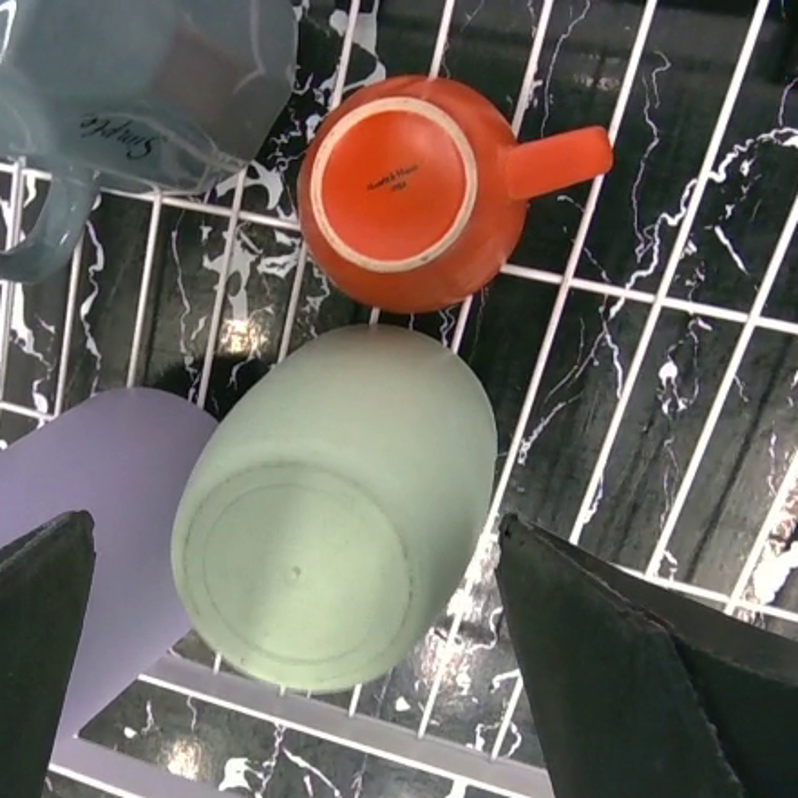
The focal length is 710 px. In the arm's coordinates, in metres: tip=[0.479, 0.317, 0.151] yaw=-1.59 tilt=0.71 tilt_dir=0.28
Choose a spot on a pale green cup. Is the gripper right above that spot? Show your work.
Pale green cup: at (330, 523)
Where the gripper would land: (290, 534)
Gap right in the picture: about 0.013 m
Gap up in the picture: about 0.008 m
Picture right, in the arm's axes = (cos(yaw), sin(yaw)) = (cos(-1.59), sin(-1.59)) = (-0.019, -1.000)
Picture up, in the arm's axes = (-sin(yaw), cos(yaw)) = (1.000, -0.019)
Move = gap right * picture right + gap up * picture up = 0.013 * (-0.019, -1.000) + 0.008 * (1.000, -0.019) = (0.008, -0.013) m
Goal = tip + move = (0.479, 0.317) + (0.008, -0.013) = (0.487, 0.304) m
Distance to move = sqrt(0.008^2 + (-0.013)^2) = 0.015 m
Lined up (within 0.02 m)? 0.015 < 0.02, so yes
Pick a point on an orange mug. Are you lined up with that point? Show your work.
Orange mug: at (418, 180)
Where the gripper would land: (290, 534)
Gap right in the picture: about 0.023 m
Gap up in the picture: about 0.074 m
Picture right, in the arm's axes = (cos(yaw), sin(yaw)) = (cos(-1.59), sin(-1.59)) = (-0.019, -1.000)
Picture up, in the arm's axes = (-sin(yaw), cos(yaw)) = (1.000, -0.019)
Move = gap right * picture right + gap up * picture up = 0.023 * (-0.019, -1.000) + 0.074 * (1.000, -0.019) = (0.074, -0.024) m
Goal = tip + move = (0.479, 0.317) + (0.074, -0.024) = (0.553, 0.293) m
Distance to move = sqrt(0.074^2 + (-0.024)^2) = 0.078 m
Lined up (within 0.02 m)? 0.078 >= 0.02, so no
